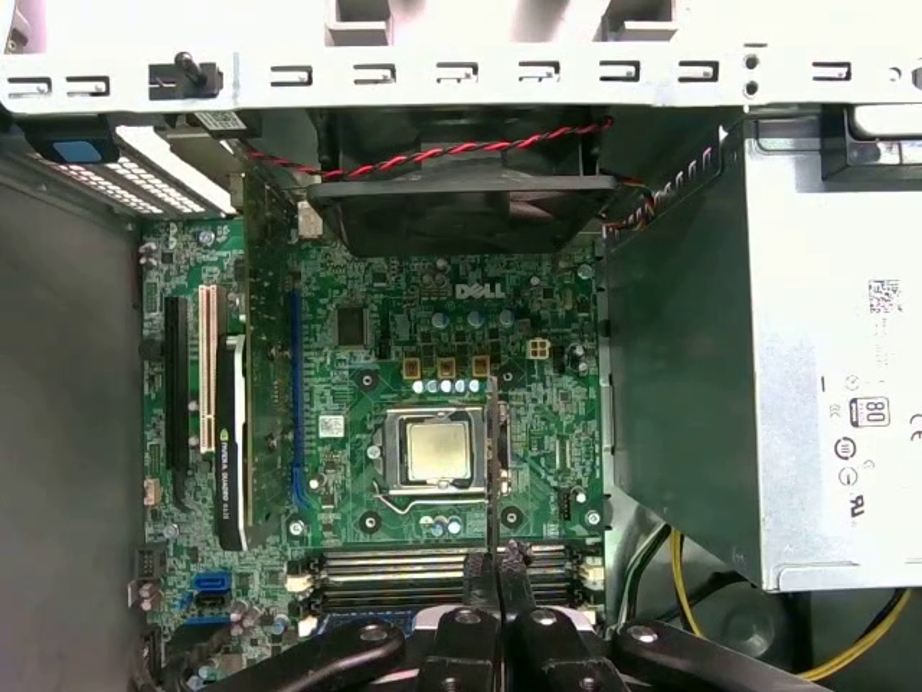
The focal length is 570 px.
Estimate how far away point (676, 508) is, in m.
0.23
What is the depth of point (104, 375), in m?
0.27
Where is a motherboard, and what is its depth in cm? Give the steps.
Pixel: (324, 382)
Edges: (145, 431), (600, 445)
Size in the image = √((600 - 145)² + (445 - 431)²) = 455 px
Physical size ≈ 24.4 cm
Distance = focal length · physical size / size in the image = 570 · 24.4 / 455 = 30.6 cm
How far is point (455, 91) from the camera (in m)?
0.15
